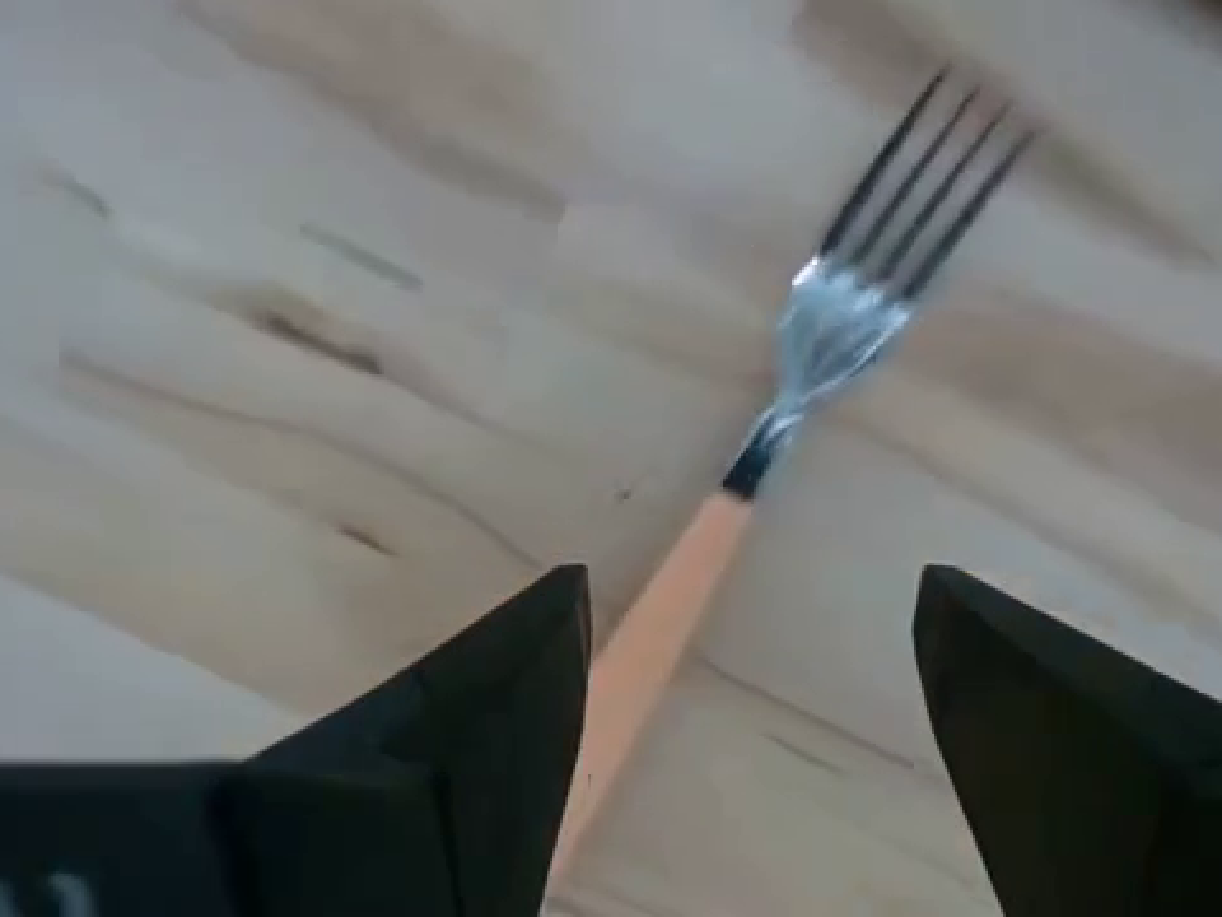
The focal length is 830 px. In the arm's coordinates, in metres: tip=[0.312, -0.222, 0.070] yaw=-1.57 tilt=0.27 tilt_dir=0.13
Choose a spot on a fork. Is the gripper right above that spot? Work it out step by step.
Fork: at (859, 289)
Spot straight below the gripper: (738, 516)
Offset right in the image ~ 0.025 m
Offset up in the image ~ 0.049 m
Image right, in the arm's axes = (cos(yaw), sin(yaw)) = (cos(-1.57), sin(-1.57)) = (0.001, -1.000)
Image up, in the arm's axes = (-sin(yaw), cos(yaw)) = (1.000, 0.001)
Move = offset right * image right + offset up * image up = 0.025 * (0.001, -1.000) + 0.049 * (1.000, 0.001) = (0.049, -0.025) m
Target = tip + move = (0.312, -0.222) + (0.049, -0.025) = (0.361, -0.247) m
Distance to move = sqrt(0.049**2 + (-0.025)**2) = 0.055 m
Lined up (within 0.02 m)? 0.055 >= 0.02, so no
